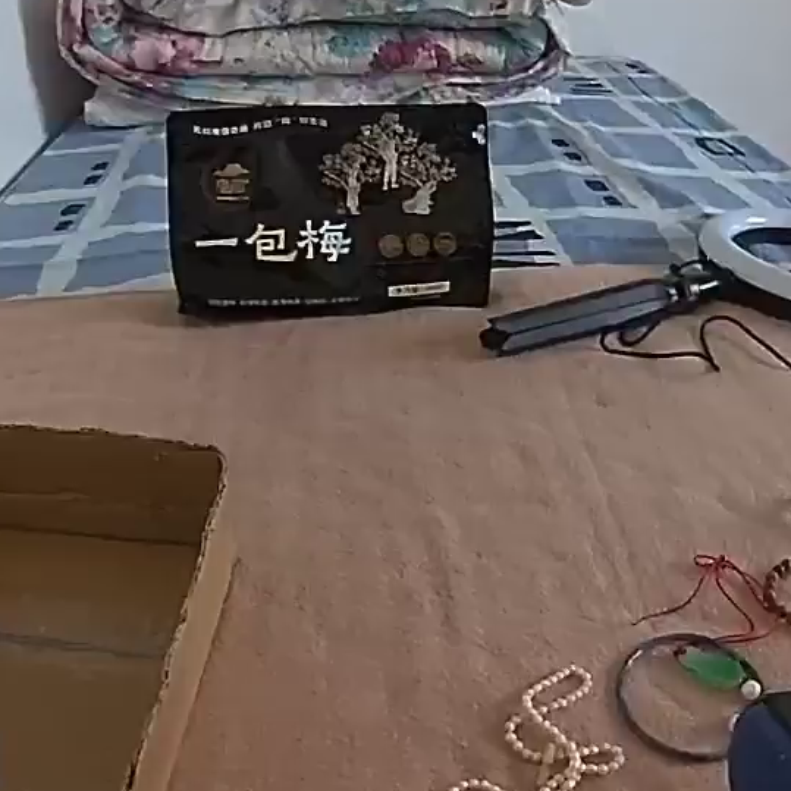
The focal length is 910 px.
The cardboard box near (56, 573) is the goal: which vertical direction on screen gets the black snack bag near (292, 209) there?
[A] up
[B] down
B

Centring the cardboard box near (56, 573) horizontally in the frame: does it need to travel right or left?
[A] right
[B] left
A

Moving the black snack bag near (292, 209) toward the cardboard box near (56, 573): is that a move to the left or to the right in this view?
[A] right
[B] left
B

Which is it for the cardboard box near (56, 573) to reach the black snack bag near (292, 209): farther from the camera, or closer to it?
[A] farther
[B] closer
A

